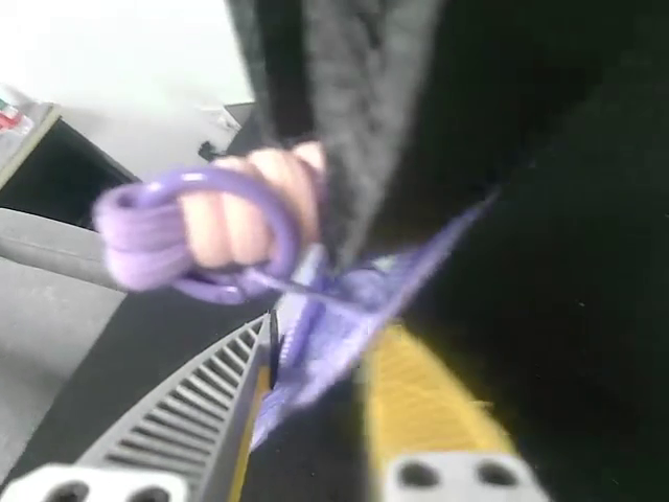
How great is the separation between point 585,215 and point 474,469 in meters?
0.223

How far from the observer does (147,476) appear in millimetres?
70

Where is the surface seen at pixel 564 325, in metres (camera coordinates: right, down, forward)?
(0.118, 0.039, 0.232)

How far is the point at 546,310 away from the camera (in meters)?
0.242

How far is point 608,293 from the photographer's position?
0.749ft

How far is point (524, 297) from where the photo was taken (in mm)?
252

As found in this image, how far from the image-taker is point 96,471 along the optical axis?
2.77 inches

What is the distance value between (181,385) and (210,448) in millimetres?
18

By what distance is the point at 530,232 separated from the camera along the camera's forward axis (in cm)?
27.1

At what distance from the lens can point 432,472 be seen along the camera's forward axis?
2.91 inches

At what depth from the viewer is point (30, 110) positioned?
1431mm

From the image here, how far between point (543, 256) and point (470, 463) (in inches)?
8.24

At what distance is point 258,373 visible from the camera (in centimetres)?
11.1

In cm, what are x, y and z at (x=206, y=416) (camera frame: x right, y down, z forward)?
(-2.1, 3.2, 8.8)

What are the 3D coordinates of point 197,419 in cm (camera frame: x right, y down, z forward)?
(-2.3, 3.2, 8.6)
